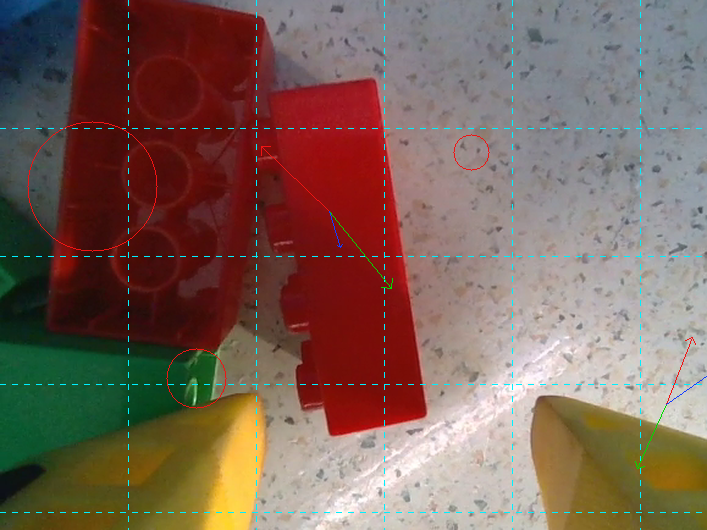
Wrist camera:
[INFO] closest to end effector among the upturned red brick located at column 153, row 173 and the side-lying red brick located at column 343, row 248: the side-lying red brick
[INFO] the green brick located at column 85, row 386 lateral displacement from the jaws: left 5.4 cm
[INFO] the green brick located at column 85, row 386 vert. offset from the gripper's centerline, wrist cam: up 1.4 cm
